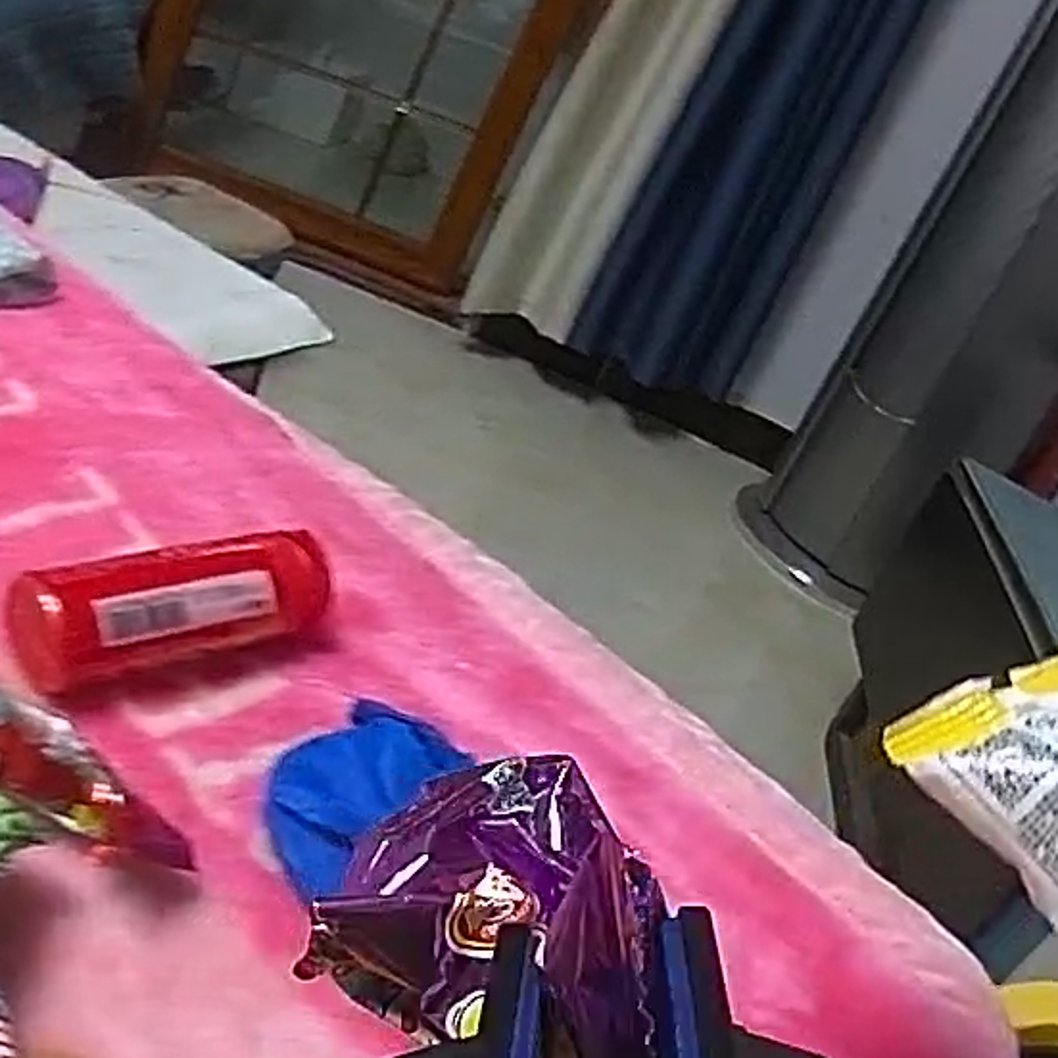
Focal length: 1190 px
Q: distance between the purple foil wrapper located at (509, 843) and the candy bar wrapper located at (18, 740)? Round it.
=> They're about 16 centimetres apart.
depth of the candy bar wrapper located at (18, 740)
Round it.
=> It's roughly 25 centimetres from the lens.
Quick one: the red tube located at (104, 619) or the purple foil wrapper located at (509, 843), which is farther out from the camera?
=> The red tube is more distant.
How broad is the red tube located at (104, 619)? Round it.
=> I'd put it at 3 centimetres.
